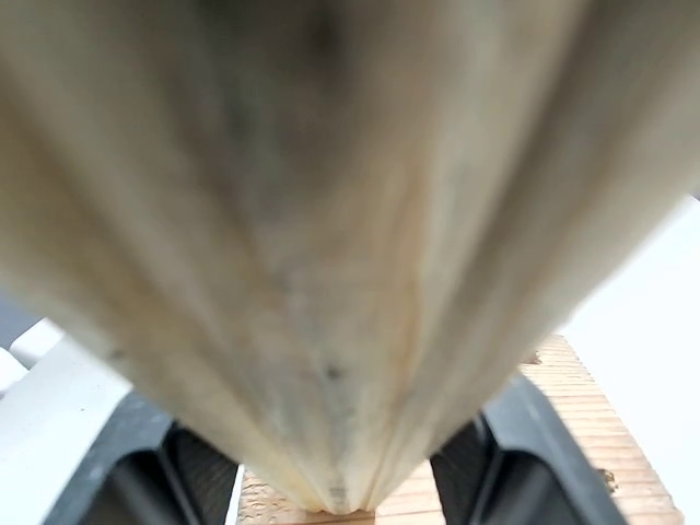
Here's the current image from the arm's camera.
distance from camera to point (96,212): 50 mm
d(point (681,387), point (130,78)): 383 mm
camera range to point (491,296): 42 mm
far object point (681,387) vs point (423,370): point (681,387)
